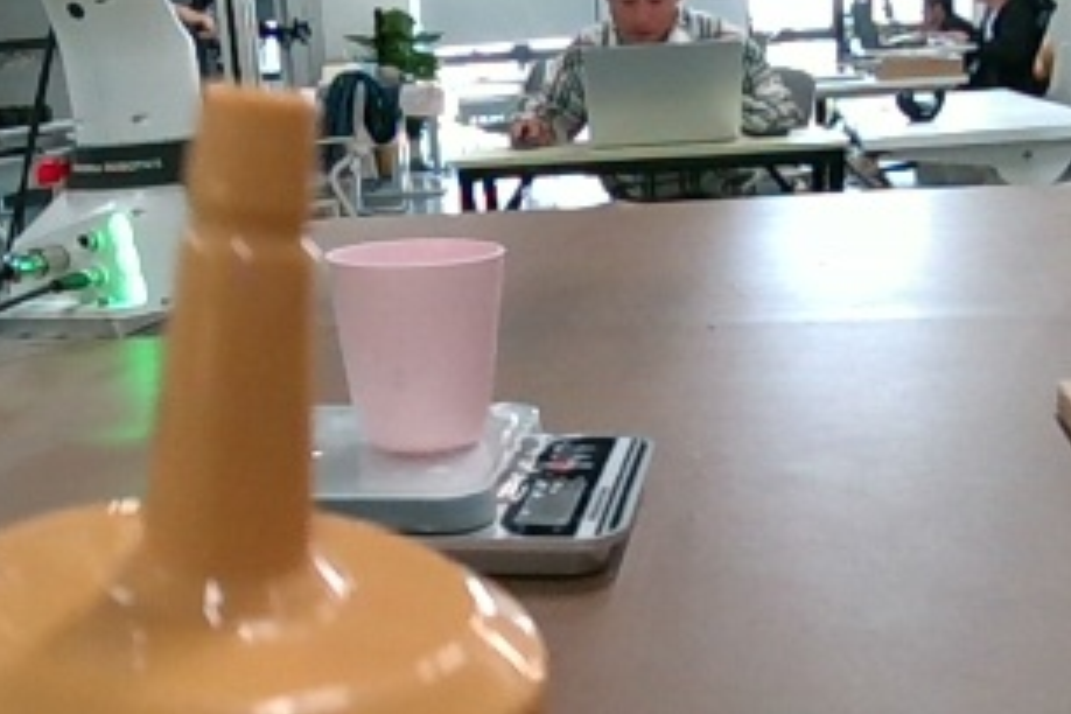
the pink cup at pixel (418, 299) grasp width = 0.06 meters
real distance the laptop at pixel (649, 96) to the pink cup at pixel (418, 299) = 2.33 meters
